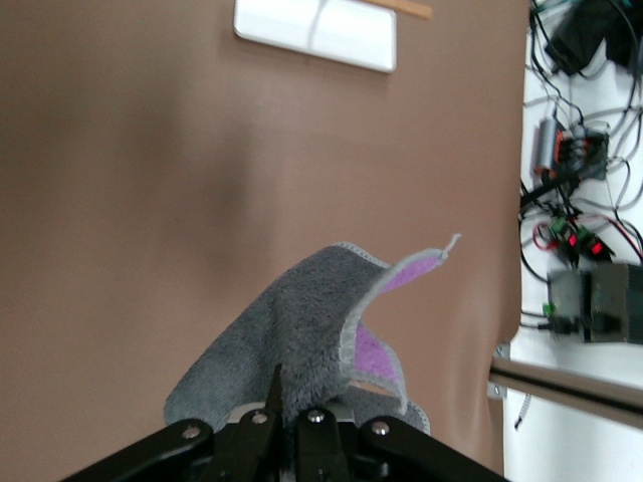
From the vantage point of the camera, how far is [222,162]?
0.500 m

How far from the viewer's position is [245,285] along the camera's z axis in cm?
48.9

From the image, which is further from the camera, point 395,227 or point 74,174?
point 395,227

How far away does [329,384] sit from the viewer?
12.4 cm

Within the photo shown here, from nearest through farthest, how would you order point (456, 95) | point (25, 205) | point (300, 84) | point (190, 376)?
point (190, 376) → point (25, 205) → point (300, 84) → point (456, 95)

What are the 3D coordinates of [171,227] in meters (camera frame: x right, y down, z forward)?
(-0.185, -0.018, 0.471)

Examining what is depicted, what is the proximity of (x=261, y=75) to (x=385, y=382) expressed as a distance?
492 mm

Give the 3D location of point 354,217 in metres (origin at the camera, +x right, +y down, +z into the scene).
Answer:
(0.042, -0.035, 0.546)

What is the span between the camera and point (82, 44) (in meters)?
0.468

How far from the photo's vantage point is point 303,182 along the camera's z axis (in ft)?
1.740

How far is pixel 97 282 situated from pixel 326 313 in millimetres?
377

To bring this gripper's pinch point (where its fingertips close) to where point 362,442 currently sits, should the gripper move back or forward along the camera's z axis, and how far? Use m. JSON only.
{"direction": "back", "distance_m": 0.056}

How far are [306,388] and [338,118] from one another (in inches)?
19.31

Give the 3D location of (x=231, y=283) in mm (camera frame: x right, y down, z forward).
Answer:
(-115, 51, 484)

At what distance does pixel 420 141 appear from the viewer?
59.6 centimetres

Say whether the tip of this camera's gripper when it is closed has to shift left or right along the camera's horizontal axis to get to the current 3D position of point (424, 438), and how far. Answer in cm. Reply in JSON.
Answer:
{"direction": "right", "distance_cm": 3.8}

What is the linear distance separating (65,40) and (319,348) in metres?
0.530

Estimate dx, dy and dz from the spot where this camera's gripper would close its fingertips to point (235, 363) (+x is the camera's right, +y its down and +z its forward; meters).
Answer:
(-0.032, -0.002, 0.023)

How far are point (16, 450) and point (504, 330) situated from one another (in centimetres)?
63.1

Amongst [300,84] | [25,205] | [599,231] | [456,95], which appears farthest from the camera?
[599,231]

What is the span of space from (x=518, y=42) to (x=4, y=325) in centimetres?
86.3

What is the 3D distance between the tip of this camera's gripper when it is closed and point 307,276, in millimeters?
53

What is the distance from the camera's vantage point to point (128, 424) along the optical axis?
0.431 meters

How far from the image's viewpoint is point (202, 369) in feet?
0.649

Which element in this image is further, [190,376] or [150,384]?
[150,384]

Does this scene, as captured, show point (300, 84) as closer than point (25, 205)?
No

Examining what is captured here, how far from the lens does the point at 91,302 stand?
0.434m
